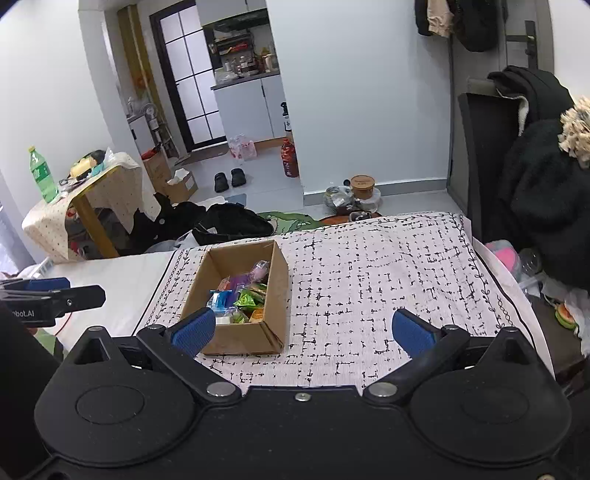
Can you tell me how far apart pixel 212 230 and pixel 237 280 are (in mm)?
753

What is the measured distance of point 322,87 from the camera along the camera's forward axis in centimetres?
128.4

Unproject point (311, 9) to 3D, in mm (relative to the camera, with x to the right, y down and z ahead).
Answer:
(36, -1159, 997)

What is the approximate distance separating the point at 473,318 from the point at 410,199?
1289 millimetres

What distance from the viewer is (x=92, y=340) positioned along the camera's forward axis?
0.217ft

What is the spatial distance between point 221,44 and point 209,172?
4.830ft

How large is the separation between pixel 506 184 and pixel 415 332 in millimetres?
514

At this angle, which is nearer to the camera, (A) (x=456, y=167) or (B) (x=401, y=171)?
(A) (x=456, y=167)

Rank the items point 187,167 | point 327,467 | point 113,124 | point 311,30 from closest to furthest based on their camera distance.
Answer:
point 327,467
point 311,30
point 113,124
point 187,167

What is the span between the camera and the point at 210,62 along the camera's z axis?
2.475 m

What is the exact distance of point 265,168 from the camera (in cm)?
224.9

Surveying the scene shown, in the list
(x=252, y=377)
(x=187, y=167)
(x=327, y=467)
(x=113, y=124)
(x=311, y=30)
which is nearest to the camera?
(x=327, y=467)

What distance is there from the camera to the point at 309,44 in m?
1.127

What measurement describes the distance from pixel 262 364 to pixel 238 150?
7.783ft

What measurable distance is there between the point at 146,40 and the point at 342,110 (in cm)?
277.2

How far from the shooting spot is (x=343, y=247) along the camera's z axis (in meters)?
0.621

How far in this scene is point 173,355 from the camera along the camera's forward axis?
6.8 cm

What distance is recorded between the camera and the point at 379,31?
1.049 meters

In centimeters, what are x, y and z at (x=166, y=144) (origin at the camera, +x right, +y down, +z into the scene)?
(-167.2, -118.8, 288.7)

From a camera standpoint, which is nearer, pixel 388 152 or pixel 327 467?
pixel 327 467

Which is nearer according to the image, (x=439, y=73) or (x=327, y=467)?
(x=327, y=467)

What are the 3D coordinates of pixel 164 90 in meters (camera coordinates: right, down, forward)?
(-1.673, -1.827, 2.611)

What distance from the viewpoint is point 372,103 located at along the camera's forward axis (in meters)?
1.319
